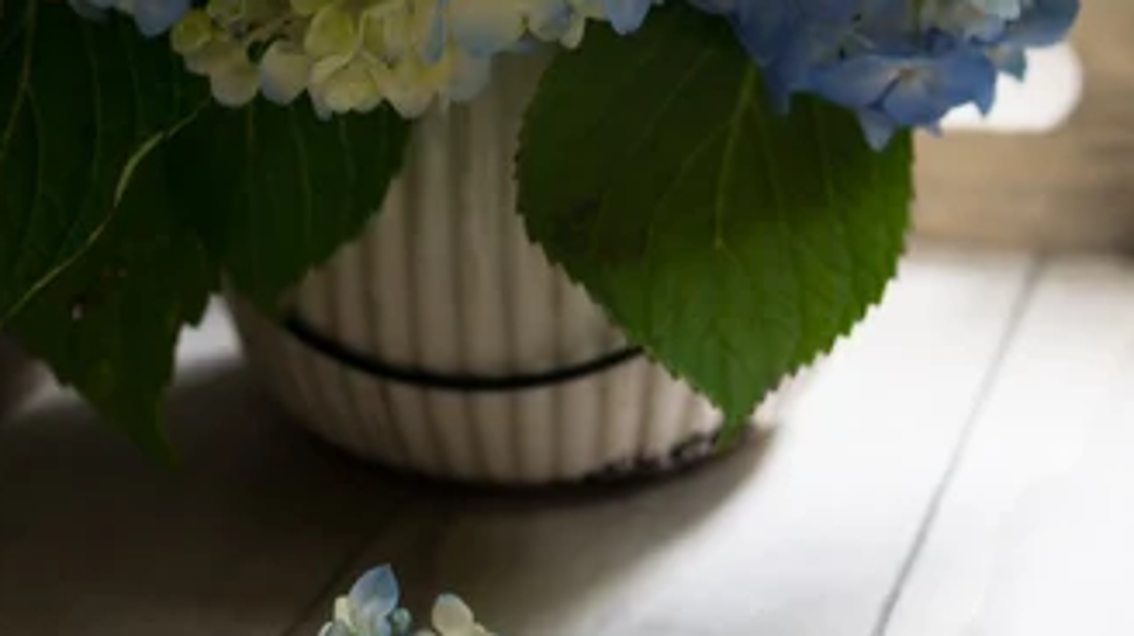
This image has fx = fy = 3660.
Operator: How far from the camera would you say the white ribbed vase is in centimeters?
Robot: Around 80.9 cm.
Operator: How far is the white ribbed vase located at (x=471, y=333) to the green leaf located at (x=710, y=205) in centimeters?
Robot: I get 7.1 cm.
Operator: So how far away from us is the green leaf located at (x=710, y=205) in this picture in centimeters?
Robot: 77.0 cm from the camera.
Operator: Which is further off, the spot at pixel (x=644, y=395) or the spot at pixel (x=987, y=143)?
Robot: The spot at pixel (x=987, y=143) lies farther out.
